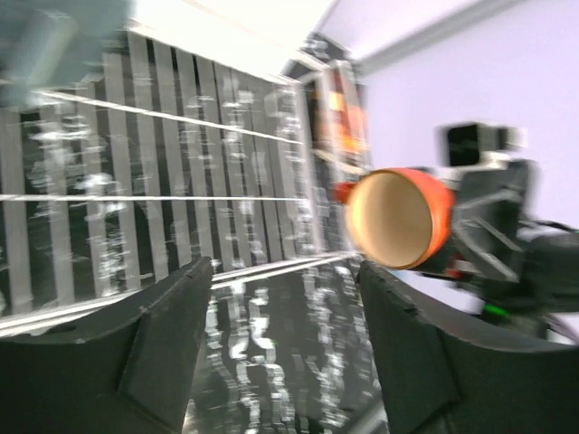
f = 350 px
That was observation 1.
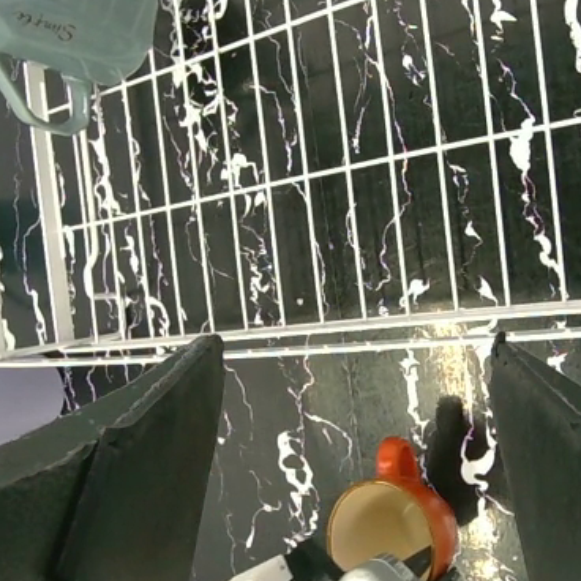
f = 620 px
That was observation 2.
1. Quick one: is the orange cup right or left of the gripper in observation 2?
Right.
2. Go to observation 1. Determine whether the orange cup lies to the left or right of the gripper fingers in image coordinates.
Right.
